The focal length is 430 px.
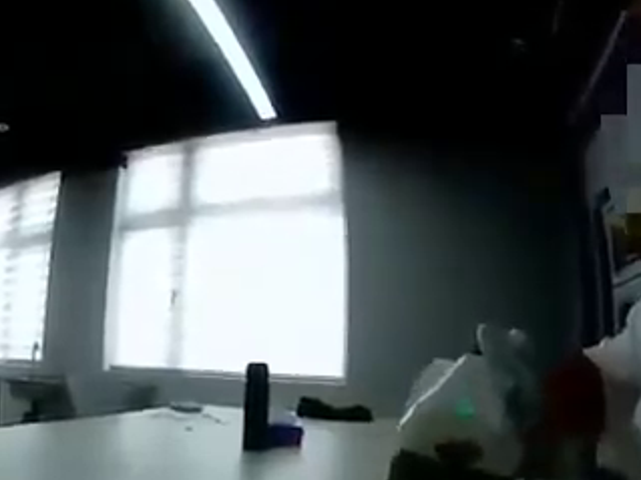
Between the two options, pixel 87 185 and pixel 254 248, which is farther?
pixel 87 185

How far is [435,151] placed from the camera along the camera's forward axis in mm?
2822

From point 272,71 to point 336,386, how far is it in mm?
2132

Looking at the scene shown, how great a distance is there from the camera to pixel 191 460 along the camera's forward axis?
30.86 inches

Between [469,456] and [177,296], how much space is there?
2.868 m

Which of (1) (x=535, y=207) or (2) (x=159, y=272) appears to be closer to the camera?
(1) (x=535, y=207)

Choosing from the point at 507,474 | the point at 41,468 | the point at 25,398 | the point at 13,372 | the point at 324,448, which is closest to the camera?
the point at 507,474

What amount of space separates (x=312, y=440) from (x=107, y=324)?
2.254 metres

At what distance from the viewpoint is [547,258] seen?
8.153 feet

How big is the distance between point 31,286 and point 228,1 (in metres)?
2.793

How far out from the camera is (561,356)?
228.5cm

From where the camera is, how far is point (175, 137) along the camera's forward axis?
316.6 centimetres

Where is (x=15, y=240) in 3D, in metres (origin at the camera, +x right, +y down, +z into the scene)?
(-2.748, -0.157, 3.221)

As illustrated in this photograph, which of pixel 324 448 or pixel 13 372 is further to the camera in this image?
pixel 13 372

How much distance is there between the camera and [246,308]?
9.005ft

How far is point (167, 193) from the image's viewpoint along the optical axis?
10.171 ft

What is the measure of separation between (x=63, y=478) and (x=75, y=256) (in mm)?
2927

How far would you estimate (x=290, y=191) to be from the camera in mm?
2938

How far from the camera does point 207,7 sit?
176.8 centimetres

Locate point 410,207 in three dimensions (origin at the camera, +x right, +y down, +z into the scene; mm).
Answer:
(589, -227, 2736)

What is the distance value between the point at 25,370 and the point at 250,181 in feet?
7.922

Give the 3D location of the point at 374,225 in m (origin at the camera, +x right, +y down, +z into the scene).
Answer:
(0.350, -0.100, 2.745)

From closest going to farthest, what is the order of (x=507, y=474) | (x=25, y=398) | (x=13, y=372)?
(x=507, y=474) → (x=25, y=398) → (x=13, y=372)
